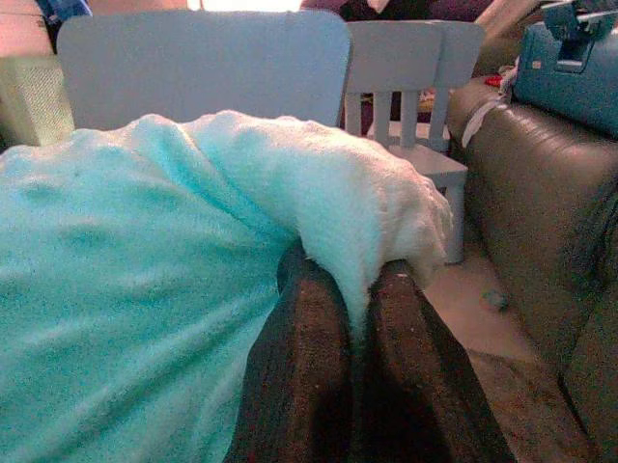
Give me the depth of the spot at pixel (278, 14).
Close to 43 centimetres.
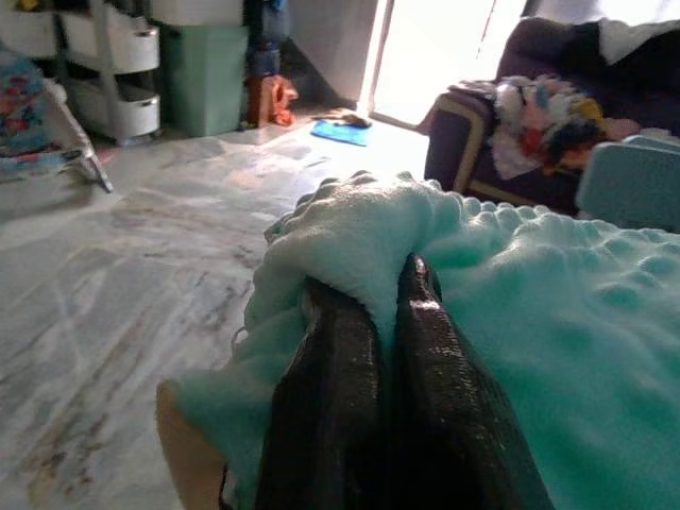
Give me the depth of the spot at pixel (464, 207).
Close to 16 centimetres.
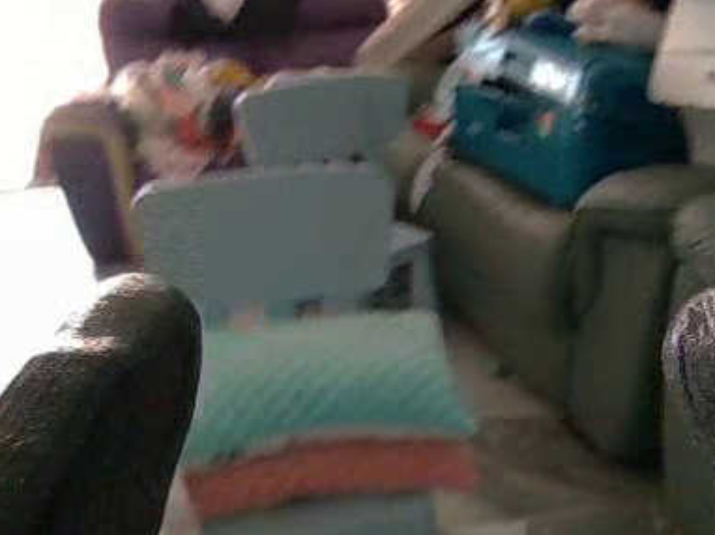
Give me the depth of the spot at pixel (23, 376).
Close to 7 centimetres.
